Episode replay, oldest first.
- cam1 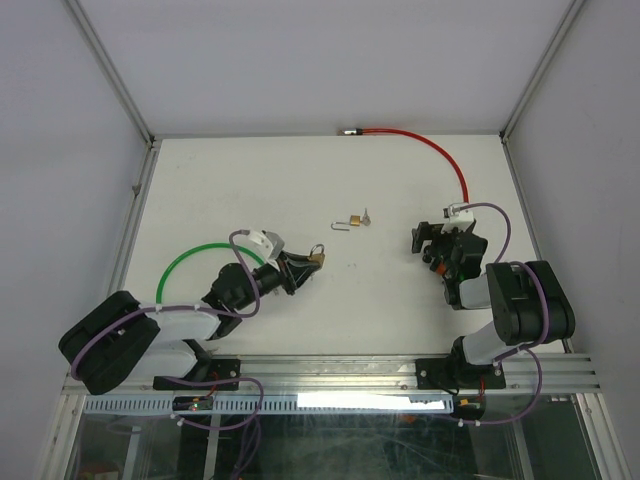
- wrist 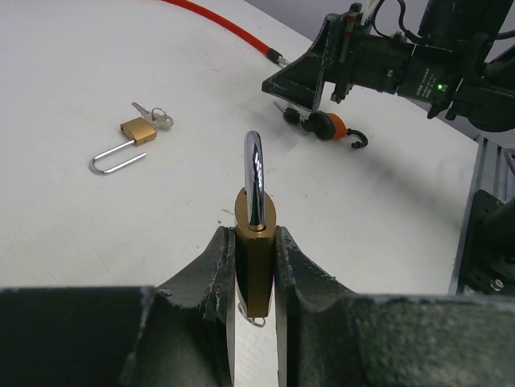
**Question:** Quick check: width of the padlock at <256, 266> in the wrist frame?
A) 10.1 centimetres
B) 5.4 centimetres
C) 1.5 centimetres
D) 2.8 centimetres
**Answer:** C

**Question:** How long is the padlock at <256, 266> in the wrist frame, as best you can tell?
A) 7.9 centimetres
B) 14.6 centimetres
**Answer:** A

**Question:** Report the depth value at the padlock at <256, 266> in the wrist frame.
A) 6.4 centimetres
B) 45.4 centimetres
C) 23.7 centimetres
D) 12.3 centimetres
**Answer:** D

